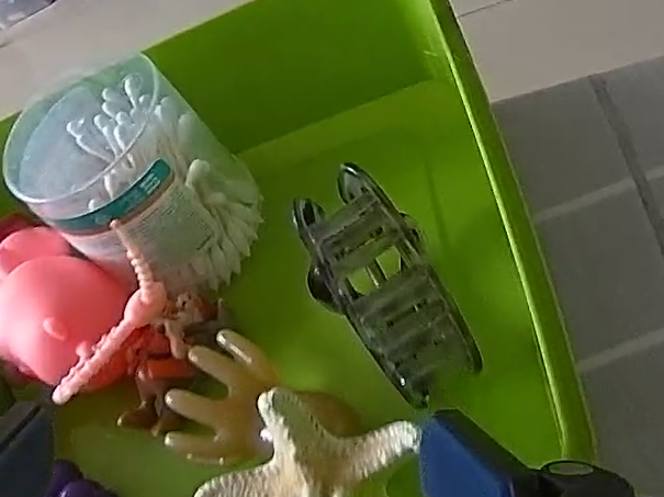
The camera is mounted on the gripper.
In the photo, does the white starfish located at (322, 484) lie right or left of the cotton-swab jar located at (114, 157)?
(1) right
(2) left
1
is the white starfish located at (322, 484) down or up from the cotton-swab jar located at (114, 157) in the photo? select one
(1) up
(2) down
2
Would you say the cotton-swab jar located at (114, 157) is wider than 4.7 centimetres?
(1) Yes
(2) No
1
